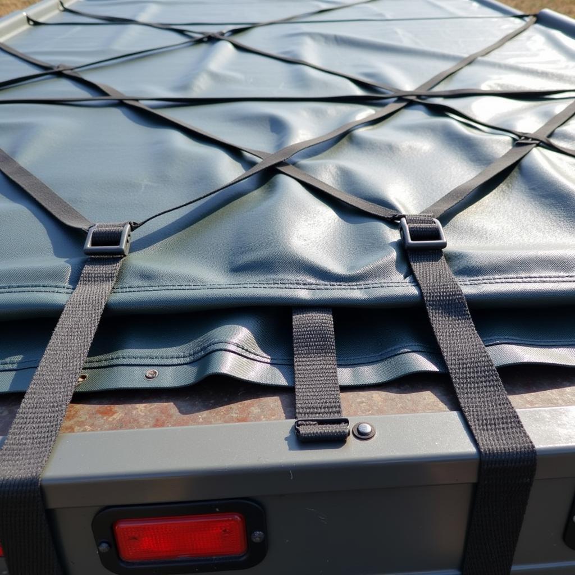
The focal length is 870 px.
Say the depth of the black webbing strap @ [316, 377]. -> 77.0 centimetres
what depth is the reflector housing @ [181, 537] at -> 71.0 centimetres
Depth check: is the black plastic buckle @ [318, 426] in front of the surface at [38, 324] from the camera's point of view? Yes or no? -> Yes
Looking from the camera, how much further away is the surface at [48, 218] than the surface at [369, 303]? -> 15.9 centimetres
In three-dimensional space, how far apart are the surface at [48, 218] and the black webbing strap @ [316, 377]? -> 39.8 centimetres
What is the distance between the camera and the strap slider buckle @ [424, 242]? -> 88.1 centimetres
Tell me the distance from the viewpoint to the surface at [256, 251]. -> 90.2 centimetres
